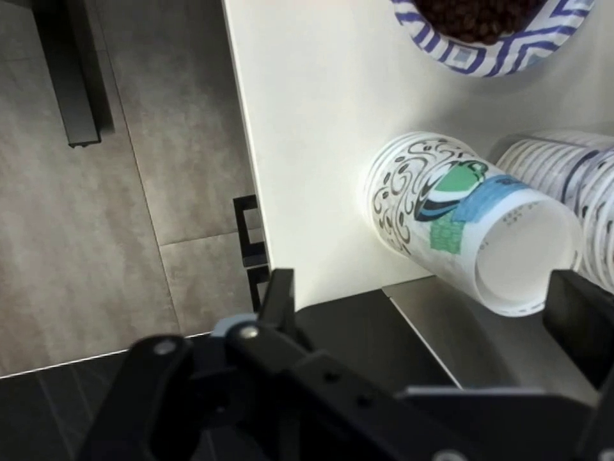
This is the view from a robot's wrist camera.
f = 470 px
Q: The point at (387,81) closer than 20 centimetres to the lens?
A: Nope.
